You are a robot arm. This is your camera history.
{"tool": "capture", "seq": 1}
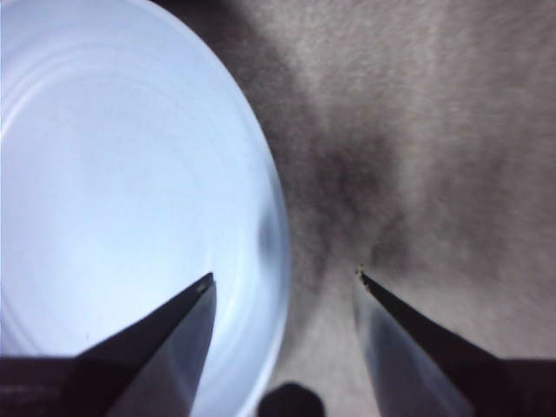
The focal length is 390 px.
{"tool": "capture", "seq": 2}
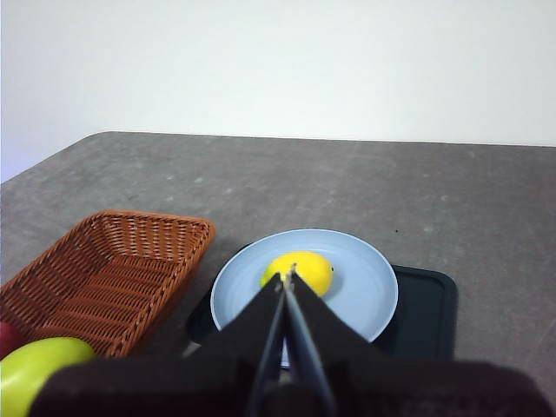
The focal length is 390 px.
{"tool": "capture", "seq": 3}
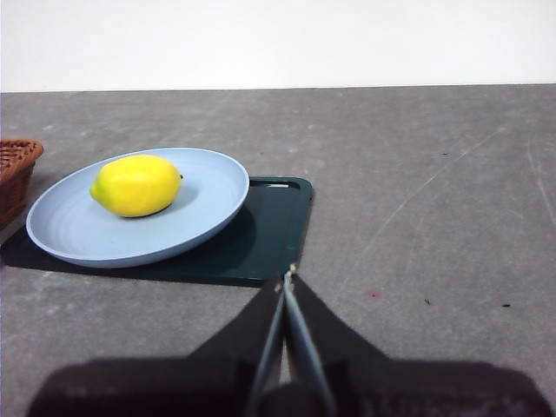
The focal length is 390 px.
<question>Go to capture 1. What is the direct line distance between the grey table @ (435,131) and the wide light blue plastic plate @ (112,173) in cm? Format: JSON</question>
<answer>{"result_cm": 13.1}</answer>
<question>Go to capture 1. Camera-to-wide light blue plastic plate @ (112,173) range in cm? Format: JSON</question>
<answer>{"result_cm": 17.0}</answer>
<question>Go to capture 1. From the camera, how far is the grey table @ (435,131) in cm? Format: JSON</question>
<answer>{"result_cm": 13.1}</answer>
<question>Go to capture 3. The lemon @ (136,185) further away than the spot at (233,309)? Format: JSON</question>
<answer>{"result": true}</answer>
